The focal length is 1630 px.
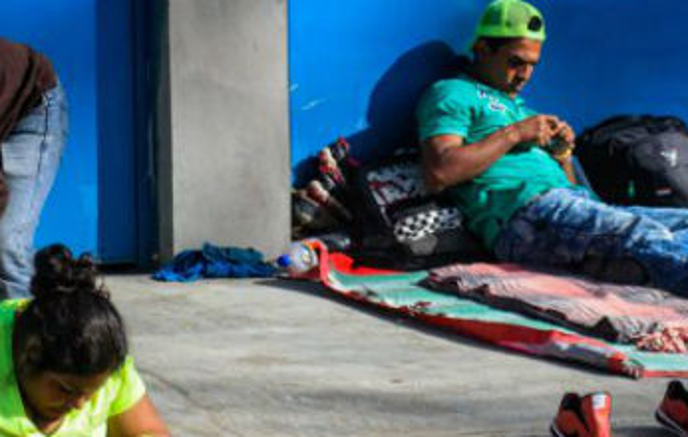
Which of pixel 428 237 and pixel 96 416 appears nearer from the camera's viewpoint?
pixel 96 416

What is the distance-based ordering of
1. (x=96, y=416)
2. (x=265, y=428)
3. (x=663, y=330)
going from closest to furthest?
1. (x=96, y=416)
2. (x=265, y=428)
3. (x=663, y=330)

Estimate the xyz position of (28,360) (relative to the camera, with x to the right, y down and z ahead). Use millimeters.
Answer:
(-598, 270, 3090)

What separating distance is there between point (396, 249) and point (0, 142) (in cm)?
319

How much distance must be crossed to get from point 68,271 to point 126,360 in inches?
11.5

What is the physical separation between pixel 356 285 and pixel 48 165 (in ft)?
8.33

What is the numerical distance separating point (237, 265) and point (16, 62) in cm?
283

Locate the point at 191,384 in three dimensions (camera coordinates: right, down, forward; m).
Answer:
(-0.52, 0.57, 5.55)

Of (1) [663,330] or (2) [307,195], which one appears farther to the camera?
(2) [307,195]

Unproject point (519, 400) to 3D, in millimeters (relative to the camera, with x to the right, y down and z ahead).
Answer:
(593, 613, 5460)

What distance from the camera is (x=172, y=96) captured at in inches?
299

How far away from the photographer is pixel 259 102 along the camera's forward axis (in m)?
7.83

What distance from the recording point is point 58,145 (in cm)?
513

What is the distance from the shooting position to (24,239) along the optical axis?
4933mm

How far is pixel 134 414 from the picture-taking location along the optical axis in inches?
134

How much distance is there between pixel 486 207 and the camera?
787 centimetres

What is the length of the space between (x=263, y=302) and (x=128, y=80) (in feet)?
4.64

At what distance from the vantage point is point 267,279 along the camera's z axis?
7.65 metres

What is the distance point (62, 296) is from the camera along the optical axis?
10.1 feet

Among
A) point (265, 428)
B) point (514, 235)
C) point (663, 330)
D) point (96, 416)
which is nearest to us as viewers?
point (96, 416)

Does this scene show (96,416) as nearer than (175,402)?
Yes

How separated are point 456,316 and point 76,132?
211 centimetres

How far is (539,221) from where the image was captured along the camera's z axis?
24.9 ft
